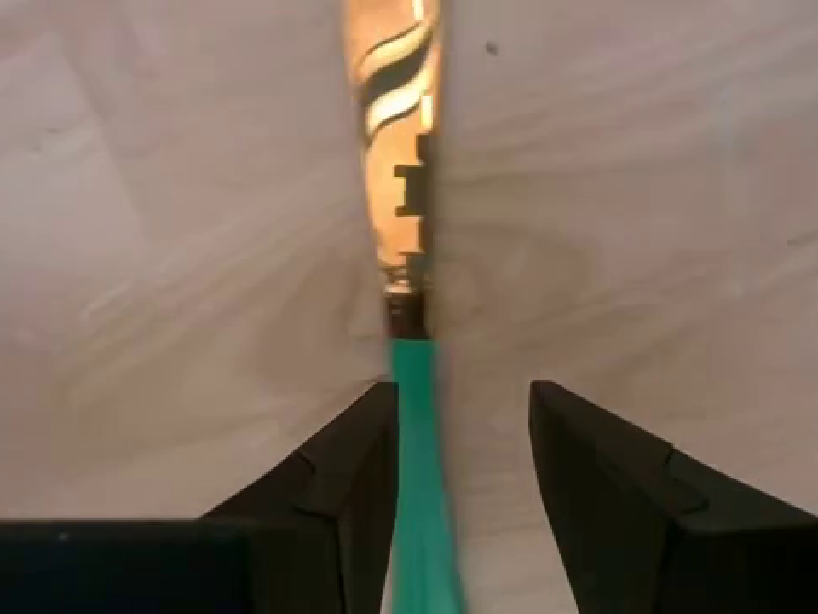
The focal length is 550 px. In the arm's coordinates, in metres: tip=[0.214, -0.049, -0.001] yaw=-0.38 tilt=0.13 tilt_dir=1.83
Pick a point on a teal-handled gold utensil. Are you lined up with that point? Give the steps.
Teal-handled gold utensil: at (408, 52)
Where the gripper would land: (460, 385)
Offset right in the picture ≈ -0.012 m
Offset up in the picture ≈ 0.067 m
Picture right, in the arm's axes = (cos(yaw), sin(yaw)) = (cos(-0.38), sin(-0.38)) = (0.929, -0.371)
Picture up, in the arm's axes = (-sin(yaw), cos(yaw)) = (0.371, 0.929)
Move = offset right · picture right + offset up · picture up = -0.012 · (0.929, -0.371) + 0.067 · (0.371, 0.929) = (0.014, 0.067) m
Target = tip + move = (0.214, -0.049) + (0.014, 0.067) = (0.228, 0.018) m
Length of the move = √(0.014² + 0.067²) = 0.068 m
Lined up (within 0.02 m)? 0.068 ≥ 0.02, so no
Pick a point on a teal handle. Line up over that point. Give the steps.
Teal handle: at (426, 589)
Where the gripper would land: (460, 385)
Offset right in the picture ≈ -0.007 m
Offset up in the picture ≈ -0.050 m
Picture right, in the arm's axes = (cos(yaw), sin(yaw)) = (cos(-0.38), sin(-0.38)) = (0.929, -0.371)
Picture up, in the arm's axes = (-sin(yaw), cos(yaw)) = (0.371, 0.929)
Move = offset right · picture right + offset up · picture up = -0.007 · (0.929, -0.371) + (-0.050) · (0.371, 0.929) = (-0.025, -0.044) m
Target = tip + move = (0.214, -0.049) + (-0.025, -0.044) = (0.189, -0.093) m
Length of the move = √((-0.025)² + (-0.044)²) = 0.051 m
Lined up to begin with (within 0.02 m)? 0.051 ≥ 0.02, so no
